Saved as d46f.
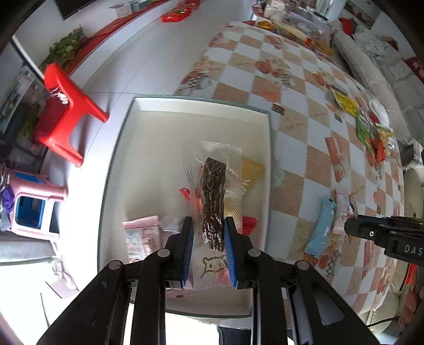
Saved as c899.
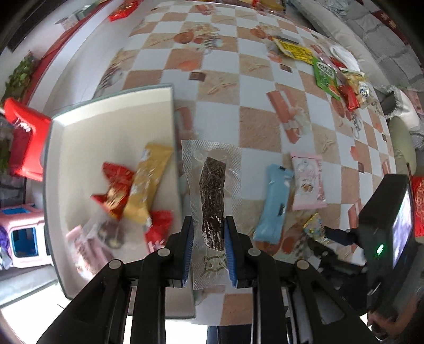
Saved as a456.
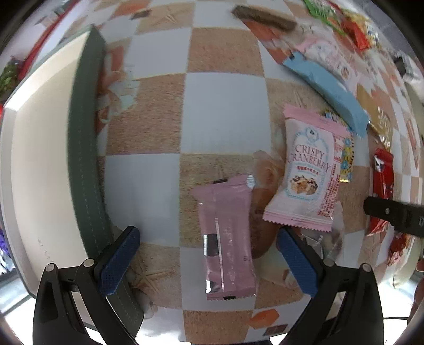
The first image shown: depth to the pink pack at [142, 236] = 176 millimeters
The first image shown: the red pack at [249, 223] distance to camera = 198 millimeters
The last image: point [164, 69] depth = 109 millimeters
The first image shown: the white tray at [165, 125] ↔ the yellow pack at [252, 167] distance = 148 millimeters
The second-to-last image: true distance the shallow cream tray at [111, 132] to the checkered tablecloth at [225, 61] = 224 millimeters
